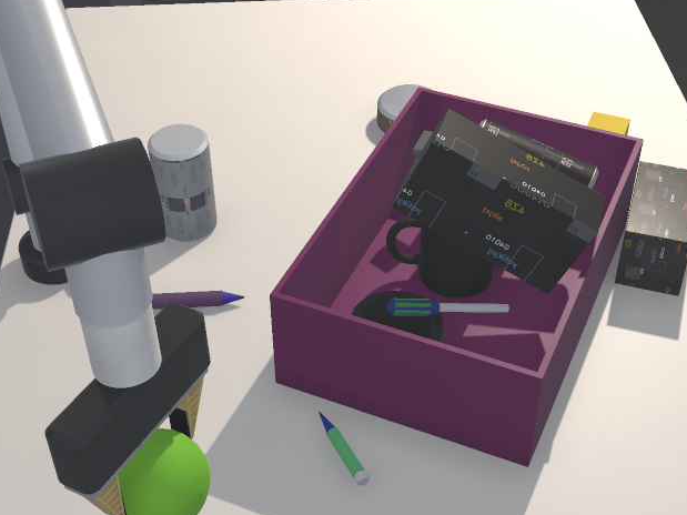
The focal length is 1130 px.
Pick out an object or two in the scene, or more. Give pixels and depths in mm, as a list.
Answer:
- box (499, 202): 1073 mm
- marker (194, 299): 1194 mm
- can (183, 181): 1223 mm
- screwdriver (434, 308): 1110 mm

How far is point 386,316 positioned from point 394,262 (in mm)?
108

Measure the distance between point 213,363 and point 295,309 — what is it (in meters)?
0.148

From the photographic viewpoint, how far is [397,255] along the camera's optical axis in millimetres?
1213

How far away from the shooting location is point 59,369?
1.140m

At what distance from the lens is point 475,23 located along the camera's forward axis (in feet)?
5.394

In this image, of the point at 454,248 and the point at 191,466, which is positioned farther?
the point at 454,248

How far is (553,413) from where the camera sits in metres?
1.091

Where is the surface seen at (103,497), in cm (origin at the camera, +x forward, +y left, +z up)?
(69.3, 14.7, -14.7)

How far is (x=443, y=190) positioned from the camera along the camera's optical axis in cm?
108.3

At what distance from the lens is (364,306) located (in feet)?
3.708

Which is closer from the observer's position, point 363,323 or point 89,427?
point 89,427

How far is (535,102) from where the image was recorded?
149.0 centimetres

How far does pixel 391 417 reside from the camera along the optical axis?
108.2 cm

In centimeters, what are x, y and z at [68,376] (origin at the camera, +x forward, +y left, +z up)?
(113.2, 27.5, -11.9)

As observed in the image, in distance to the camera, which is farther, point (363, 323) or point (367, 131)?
point (367, 131)

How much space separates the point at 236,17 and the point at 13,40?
1021 millimetres

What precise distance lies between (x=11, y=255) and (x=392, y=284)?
42.9cm
